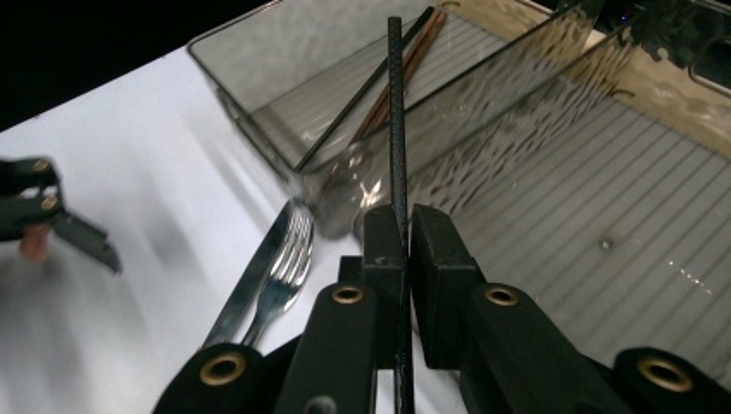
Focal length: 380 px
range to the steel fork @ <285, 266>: 24 centimetres
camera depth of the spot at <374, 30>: 35 centimetres
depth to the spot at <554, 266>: 22 centimetres
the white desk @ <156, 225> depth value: 27 centimetres
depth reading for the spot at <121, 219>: 28 centimetres
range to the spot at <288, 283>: 23 centimetres
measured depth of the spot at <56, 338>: 23 centimetres
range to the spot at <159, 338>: 23 centimetres
